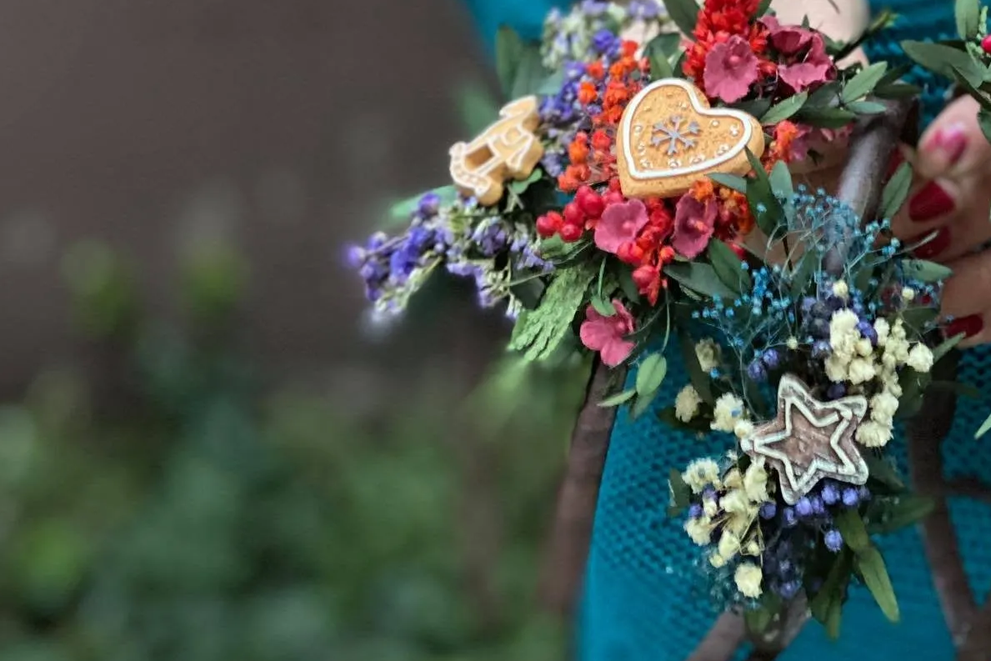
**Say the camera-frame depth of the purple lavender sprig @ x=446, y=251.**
~73.5 centimetres

